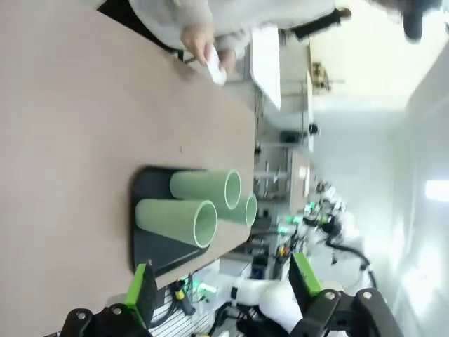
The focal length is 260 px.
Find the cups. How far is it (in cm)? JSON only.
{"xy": [200, 206], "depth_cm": 44.7}
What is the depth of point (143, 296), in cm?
11.6
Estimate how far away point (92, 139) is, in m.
0.415
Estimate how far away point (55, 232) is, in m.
0.347
